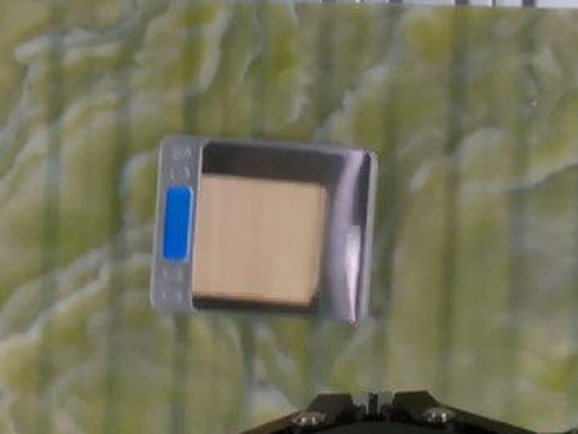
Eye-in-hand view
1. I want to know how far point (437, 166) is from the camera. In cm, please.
Around 45.6 centimeters.
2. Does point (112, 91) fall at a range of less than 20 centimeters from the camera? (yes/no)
No.
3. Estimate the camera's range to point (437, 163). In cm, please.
Around 45.6 centimeters.
